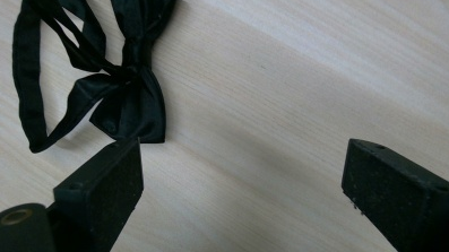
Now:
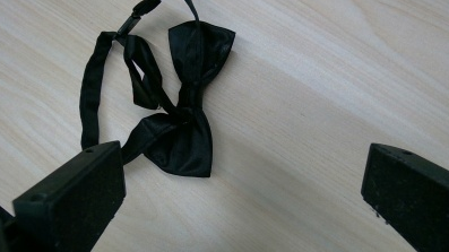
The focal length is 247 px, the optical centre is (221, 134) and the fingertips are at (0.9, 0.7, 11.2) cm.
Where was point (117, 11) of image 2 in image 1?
out of view
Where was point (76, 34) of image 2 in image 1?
out of view
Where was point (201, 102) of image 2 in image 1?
[149, 61]
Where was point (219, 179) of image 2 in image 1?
[176, 144]
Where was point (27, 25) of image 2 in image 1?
out of view
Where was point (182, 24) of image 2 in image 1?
out of view
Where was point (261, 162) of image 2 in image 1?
[222, 123]
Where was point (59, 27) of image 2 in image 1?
out of view
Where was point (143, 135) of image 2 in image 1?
[80, 98]
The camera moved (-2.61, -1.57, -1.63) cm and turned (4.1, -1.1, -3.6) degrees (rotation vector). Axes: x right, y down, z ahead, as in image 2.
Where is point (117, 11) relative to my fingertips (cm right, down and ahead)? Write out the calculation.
Same point in image 1: out of view, so can't triangulate
Depth by eye ≈ 18.4 cm
Right of the camera = (x − centre x) × depth ÷ focal length = (117 − 221) × 18.4 ÷ 247 = -7.7 cm
Down from the camera = (y − centre y) × depth ÷ focal length = (11 − 134) × 18.4 ÷ 247 = -9.2 cm
Offset = (right, down, depth) − fingertips = (-7.7, -9.2, 18.4) − (0.9, 0.7, 11.2) = (-8.6, -9.9, 7.2) cm
Would the fingertips close on that exact spot? no
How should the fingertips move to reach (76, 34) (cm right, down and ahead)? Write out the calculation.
Same point in image 1: out of view, so can't triangulate
Depth by eye ≈ 18.5 cm
Right of the camera ≈ -11.0 cm
Down from the camera ≈ -7.6 cm
Offset = (right, down, depth) − fingertips = (-11.0, -7.6, 18.5) − (0.9, 0.7, 11.2) = (-11.9, -8.3, 7.3) cm
Would the fingertips close on that exact spot? no
